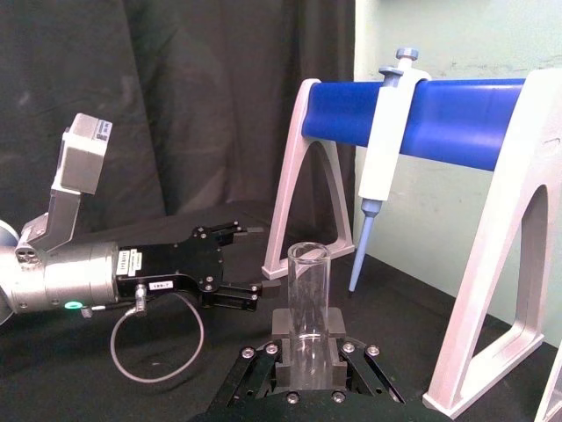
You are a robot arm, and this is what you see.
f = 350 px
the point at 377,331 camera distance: 41.4 cm
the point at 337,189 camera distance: 54.8 cm
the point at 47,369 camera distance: 36.4 cm
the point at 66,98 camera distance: 59.6 cm
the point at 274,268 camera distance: 52.5 cm
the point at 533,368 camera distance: 34.8 cm
